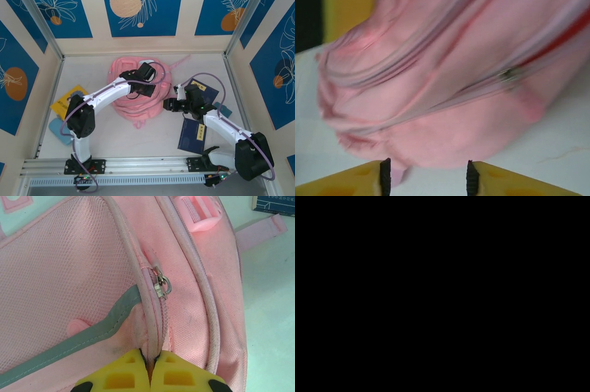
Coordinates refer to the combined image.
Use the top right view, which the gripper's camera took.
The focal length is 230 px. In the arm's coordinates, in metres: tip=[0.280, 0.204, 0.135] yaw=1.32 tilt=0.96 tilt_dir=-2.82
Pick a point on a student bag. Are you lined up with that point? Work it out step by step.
Student bag: at (445, 64)
Spot straight below the gripper: (520, 166)
Error right in the image ≈ -0.007 m
Error up in the image ≈ 0.056 m
Image right, in the arm's axes = (cos(yaw), sin(yaw)) = (cos(1.32), sin(1.32)) = (0.248, 0.969)
Image up, in the arm's axes = (-sin(yaw), cos(yaw)) = (-0.969, 0.248)
Move = error right · image right + error up · image up = -0.007 · (0.248, 0.969) + 0.056 · (-0.969, 0.248) = (-0.056, 0.007) m
New position = tip + move = (0.280, 0.204) + (-0.056, 0.007) = (0.224, 0.211) m
Length of the move = √((-0.056)² + 0.007²) = 0.056 m
Lined up (within 0.02 m)? 0.056 ≥ 0.02, so no
